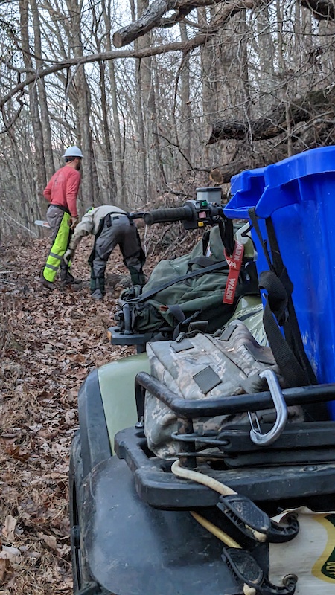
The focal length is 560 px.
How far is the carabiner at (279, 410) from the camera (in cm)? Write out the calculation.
Endpoints: (264, 370), (269, 445)
Real size ~ 16.8 cm
Size in pixels = sqrt((269 - 264)**2 + (445 - 370)**2) = 75 px
Distance from the camera = focal length * real size / size in pixels = 560 * 16.8 / 75 = 125.4 cm
